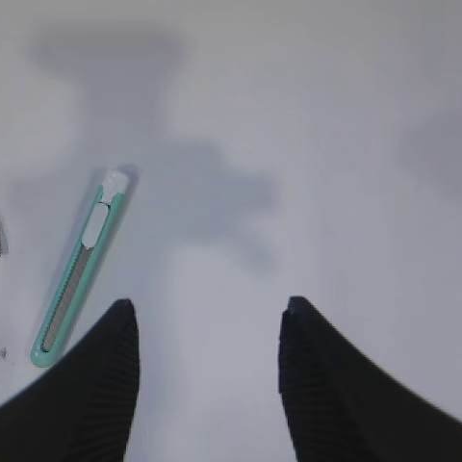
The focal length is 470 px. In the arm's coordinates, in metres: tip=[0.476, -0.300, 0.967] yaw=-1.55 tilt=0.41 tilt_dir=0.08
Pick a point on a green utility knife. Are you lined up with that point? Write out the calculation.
Green utility knife: at (82, 265)
Spot straight below the gripper: (209, 246)
Error right in the image ≈ -0.078 m
Error up in the image ≈ -0.010 m
Image right, in the arm's axes = (cos(yaw), sin(yaw)) = (cos(-1.55), sin(-1.55)) = (0.021, -1.000)
Image up, in the arm's axes = (-sin(yaw), cos(yaw)) = (1.000, 0.021)
Move = error right × image right + error up × image up = -0.078 × (0.021, -1.000) + (-0.010) × (1.000, 0.021) = (-0.012, 0.078) m
Target = tip + move = (0.476, -0.300) + (-0.012, 0.078) = (0.464, -0.222) m
Length of the move = √((-0.012)² + 0.078²) = 0.079 m
Lined up (within 0.02 m)? 0.079 ≥ 0.02, so no
